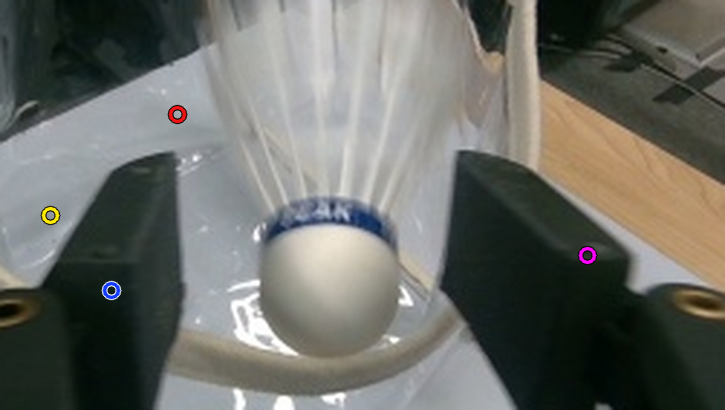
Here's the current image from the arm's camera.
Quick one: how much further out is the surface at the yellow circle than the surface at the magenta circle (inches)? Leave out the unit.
11.7
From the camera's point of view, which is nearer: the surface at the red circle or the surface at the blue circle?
surface at the blue circle
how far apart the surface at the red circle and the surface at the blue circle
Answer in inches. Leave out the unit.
15.7
